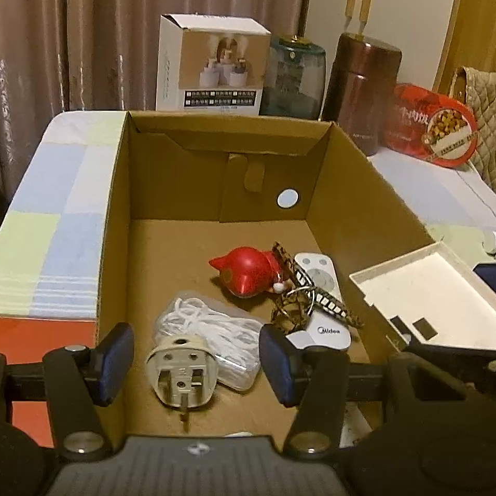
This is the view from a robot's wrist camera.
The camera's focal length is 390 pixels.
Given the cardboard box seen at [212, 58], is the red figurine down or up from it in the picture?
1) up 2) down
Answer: 2
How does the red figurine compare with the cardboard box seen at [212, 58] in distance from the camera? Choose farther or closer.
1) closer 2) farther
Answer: 1
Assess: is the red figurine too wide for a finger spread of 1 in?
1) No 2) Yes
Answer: 2
